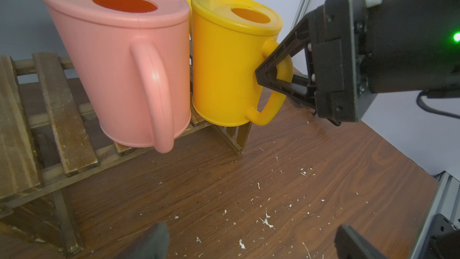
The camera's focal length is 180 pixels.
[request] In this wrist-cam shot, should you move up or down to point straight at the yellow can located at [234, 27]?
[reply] up
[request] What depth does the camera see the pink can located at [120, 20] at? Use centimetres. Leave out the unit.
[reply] 10.9
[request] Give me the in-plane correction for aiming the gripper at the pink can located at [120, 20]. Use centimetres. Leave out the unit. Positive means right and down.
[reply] -8.0, -9.3
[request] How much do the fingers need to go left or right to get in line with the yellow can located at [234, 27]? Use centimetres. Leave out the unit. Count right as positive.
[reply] -1.4
